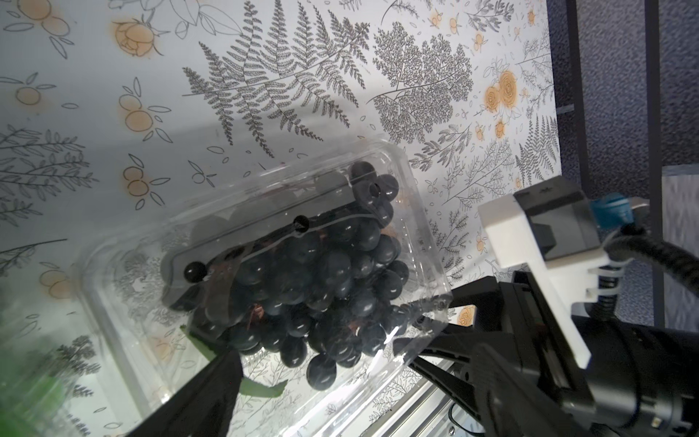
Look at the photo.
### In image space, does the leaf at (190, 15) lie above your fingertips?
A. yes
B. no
A. yes

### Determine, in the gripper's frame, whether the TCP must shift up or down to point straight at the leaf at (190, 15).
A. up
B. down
A. up

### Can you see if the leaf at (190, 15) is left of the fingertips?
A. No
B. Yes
B. Yes

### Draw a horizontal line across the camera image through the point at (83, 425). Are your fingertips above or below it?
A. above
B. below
A. above

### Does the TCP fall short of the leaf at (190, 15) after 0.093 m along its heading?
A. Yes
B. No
A. Yes

